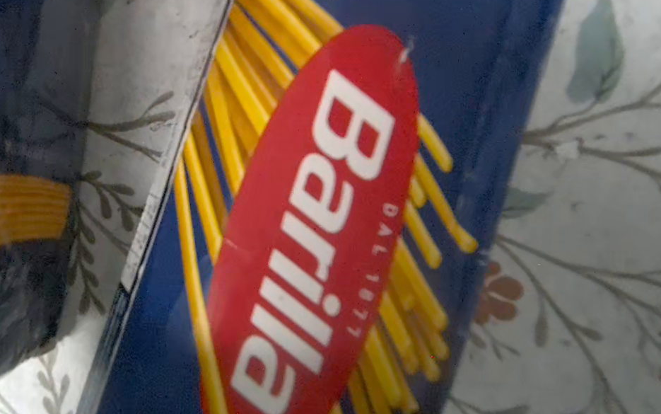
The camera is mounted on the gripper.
Straight-line distance, the spaghetti box located at column 317, row 192 to the point at column 335, row 273: 0.6 in.
The camera is separated from the point at column 565, row 192 by 5.6 in.
The depth of the spaghetti box located at column 317, row 192 is 3.6 in.
Seen from the camera, the point at column 401, row 6 lies at a depth of 3.8 in.
The camera sees the point at column 585, row 216 at a depth of 5.7 in.
